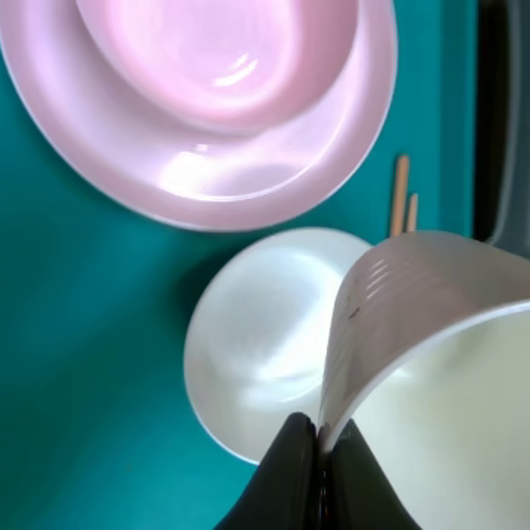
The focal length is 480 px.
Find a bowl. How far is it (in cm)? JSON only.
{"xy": [233, 64], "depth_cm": 24.1}
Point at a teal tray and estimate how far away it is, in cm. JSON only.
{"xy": [33, 287], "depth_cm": 22.6}
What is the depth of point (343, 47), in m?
0.249
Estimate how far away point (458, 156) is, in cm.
29.6
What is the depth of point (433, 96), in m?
0.295
